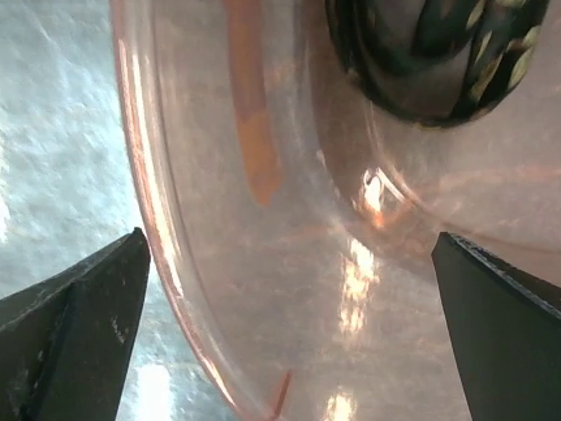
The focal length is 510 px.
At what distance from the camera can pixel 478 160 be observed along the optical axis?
0.972 ft

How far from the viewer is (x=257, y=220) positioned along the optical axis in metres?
0.331

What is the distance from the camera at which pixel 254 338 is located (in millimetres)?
362

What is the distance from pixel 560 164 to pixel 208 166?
21.1 centimetres

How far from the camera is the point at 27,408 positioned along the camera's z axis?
87 millimetres

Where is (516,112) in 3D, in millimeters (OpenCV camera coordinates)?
(135, -56, 284)

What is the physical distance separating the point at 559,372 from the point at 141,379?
1.167 feet

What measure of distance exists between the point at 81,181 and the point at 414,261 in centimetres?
22.4

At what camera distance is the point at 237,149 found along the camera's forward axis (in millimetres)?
316

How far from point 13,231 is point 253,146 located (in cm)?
18.4

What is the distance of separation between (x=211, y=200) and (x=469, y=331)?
9.05 inches

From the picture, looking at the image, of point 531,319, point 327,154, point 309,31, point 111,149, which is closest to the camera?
point 531,319

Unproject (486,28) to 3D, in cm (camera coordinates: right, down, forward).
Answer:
(11.0, -9.7, 26.1)

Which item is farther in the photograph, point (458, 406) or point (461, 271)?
point (458, 406)

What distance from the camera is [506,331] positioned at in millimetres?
101

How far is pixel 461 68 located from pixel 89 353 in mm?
244

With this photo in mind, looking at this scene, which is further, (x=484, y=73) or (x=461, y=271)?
(x=484, y=73)

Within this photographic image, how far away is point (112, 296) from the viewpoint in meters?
0.123

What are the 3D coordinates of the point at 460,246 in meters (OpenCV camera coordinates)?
(0.046, 0.009, 0.130)

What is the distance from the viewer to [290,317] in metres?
0.352

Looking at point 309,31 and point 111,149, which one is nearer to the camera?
point 309,31

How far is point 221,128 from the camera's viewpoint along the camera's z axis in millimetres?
309

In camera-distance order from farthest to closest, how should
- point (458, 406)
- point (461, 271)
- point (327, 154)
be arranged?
1. point (458, 406)
2. point (327, 154)
3. point (461, 271)
